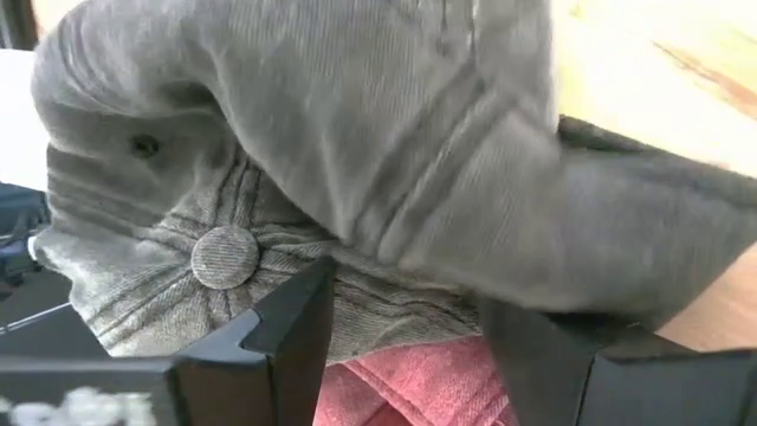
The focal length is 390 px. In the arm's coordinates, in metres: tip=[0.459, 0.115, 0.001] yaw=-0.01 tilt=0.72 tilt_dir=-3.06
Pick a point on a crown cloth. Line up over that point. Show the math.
Crown cloth: pixel (390, 301)
Going straight down, the gripper lands at: (414, 279)
Gap right in the picture ≈ 0.002 m
Gap up in the picture ≈ 0.002 m
Picture right, in the arm's axes = (cos(yaw), sin(yaw)) = (cos(-0.01), sin(-0.01)) = (1.000, -0.010)
Picture up, in the arm's axes = (-sin(yaw), cos(yaw)) = (0.010, 1.000)
Move = gap right × picture right + gap up × picture up = 0.002 × (1.000, -0.010) + 0.002 × (0.010, 1.000) = (0.002, 0.002) m
Target = tip + move = (0.459, 0.115) + (0.002, 0.002) = (0.461, 0.117) m
Distance to move = √(0.002² + 0.002²) = 0.003 m
Already lined up (within 0.02 m)? 0.003 < 0.02, so yes
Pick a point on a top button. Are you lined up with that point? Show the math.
Top button: pixel (225, 257)
Going straight down, the gripper lands at: (414, 279)
Gap right in the picture ≈ -0.036 m
Gap up in the picture ≈ 0.010 m
Picture right, in the arm's axes = (cos(yaw), sin(yaw)) = (cos(-0.01), sin(-0.01)) = (1.000, -0.010)
Picture up, in the arm's axes = (-sin(yaw), cos(yaw)) = (0.010, 1.000)
Move = gap right × picture right + gap up × picture up = -0.036 × (1.000, -0.010) + 0.010 × (0.010, 1.000) = (-0.036, 0.010) m
Target = tip + move = (0.459, 0.115) + (-0.036, 0.010) = (0.423, 0.125) m
Distance to move = √((-0.036)² + 0.010²) = 0.037 m
Lined up (within 0.02 m)? 0.037 ≥ 0.02, so no
